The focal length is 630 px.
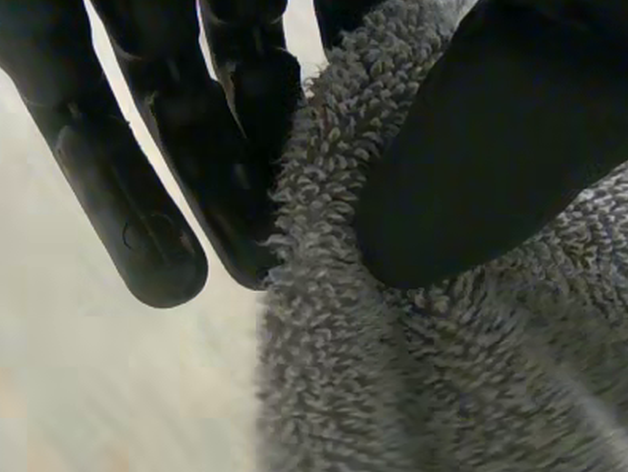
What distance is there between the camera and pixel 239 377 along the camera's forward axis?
21.34 inches

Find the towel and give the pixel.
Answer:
[539,466]

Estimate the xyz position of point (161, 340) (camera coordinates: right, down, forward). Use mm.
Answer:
(-135, 94, 551)

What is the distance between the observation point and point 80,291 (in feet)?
1.855

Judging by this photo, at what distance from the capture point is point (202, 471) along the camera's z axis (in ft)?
1.658

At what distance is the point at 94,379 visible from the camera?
53.3 centimetres

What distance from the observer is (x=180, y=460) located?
50.8 centimetres

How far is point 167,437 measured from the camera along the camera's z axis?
1.691 feet

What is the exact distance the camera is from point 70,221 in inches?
23.36

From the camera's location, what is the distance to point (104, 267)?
1.893 ft

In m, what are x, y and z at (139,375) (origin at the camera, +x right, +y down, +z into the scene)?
(-0.151, 0.122, 0.537)
